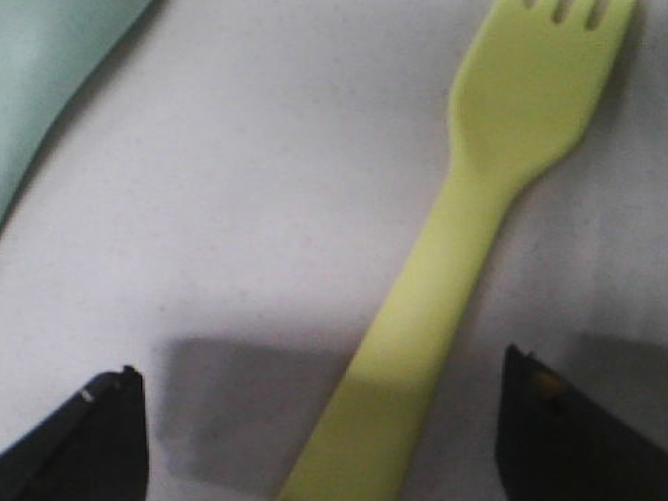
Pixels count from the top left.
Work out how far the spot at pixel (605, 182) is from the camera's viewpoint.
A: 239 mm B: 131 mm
B
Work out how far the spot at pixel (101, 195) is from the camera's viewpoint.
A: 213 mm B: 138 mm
B
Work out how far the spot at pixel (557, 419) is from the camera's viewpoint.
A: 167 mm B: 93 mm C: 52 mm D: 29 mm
B
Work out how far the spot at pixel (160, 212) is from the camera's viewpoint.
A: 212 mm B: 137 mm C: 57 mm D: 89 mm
B
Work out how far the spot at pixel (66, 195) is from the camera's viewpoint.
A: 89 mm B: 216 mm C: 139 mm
C
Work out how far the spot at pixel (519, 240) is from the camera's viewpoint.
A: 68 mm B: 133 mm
B
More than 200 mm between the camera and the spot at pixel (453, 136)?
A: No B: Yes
A
